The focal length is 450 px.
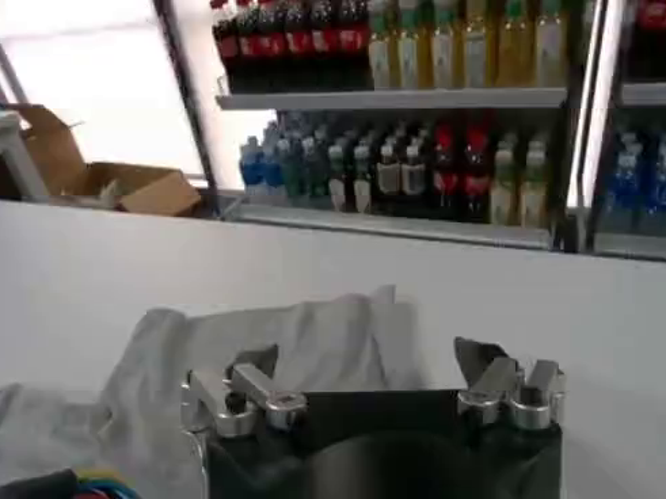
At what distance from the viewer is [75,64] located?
2312 mm

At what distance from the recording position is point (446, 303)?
28.1 centimetres

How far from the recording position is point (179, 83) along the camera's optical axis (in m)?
1.997

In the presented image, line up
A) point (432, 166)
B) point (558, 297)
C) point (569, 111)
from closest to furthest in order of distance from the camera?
point (558, 297) → point (569, 111) → point (432, 166)

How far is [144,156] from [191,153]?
1.091 ft

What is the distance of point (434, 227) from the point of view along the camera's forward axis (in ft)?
3.718

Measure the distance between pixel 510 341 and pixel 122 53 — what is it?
2.391 meters

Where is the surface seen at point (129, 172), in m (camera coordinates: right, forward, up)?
(-1.075, 2.442, 0.404)

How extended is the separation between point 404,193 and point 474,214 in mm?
183

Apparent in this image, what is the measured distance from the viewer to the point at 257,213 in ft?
4.475

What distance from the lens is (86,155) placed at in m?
2.644

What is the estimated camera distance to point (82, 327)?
0.319 m

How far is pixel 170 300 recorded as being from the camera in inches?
13.07

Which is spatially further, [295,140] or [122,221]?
[295,140]

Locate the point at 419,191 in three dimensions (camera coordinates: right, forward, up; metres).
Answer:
(0.221, 1.135, 0.146)

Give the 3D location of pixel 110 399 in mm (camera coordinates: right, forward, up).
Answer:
(-125, 257, -84)

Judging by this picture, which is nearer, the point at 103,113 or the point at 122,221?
the point at 122,221

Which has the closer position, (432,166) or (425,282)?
(425,282)

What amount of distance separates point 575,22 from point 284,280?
2.745ft

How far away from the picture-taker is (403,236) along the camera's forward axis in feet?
3.775

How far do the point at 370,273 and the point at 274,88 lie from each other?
0.969 meters

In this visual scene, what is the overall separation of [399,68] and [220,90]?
1.709 ft

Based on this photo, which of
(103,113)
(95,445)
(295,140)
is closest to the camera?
(95,445)
